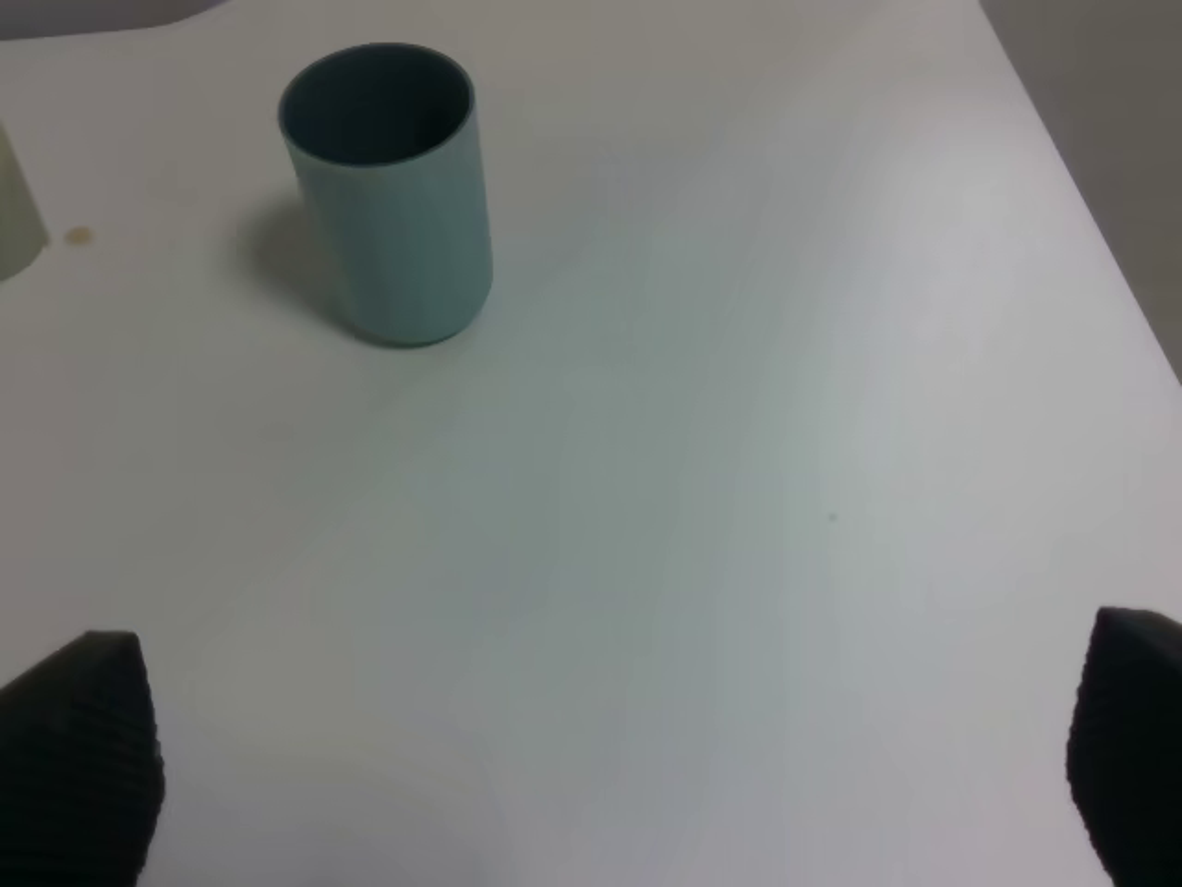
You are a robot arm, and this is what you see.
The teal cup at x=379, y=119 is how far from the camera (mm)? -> 430 mm
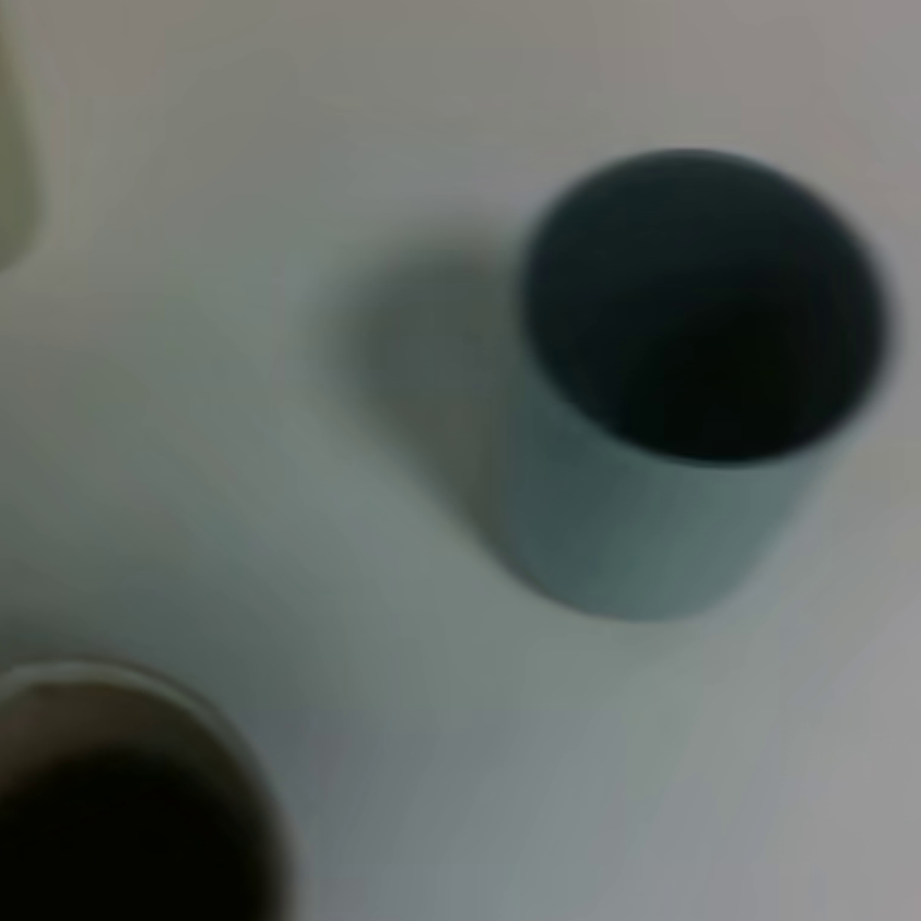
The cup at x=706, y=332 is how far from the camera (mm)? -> 312 mm
